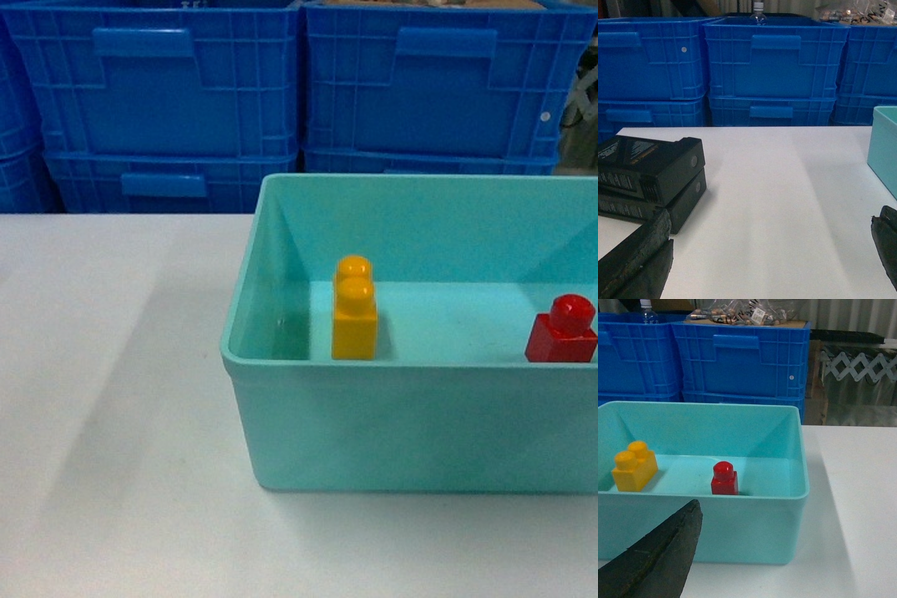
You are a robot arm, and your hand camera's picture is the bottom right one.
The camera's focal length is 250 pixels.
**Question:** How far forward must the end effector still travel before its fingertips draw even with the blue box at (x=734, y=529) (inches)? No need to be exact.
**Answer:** 3 in

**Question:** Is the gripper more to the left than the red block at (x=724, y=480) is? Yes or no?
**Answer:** No

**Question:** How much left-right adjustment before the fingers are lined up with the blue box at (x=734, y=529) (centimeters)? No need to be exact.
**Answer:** 5 cm to the left

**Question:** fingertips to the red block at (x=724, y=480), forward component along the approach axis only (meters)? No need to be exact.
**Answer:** 0.18 m

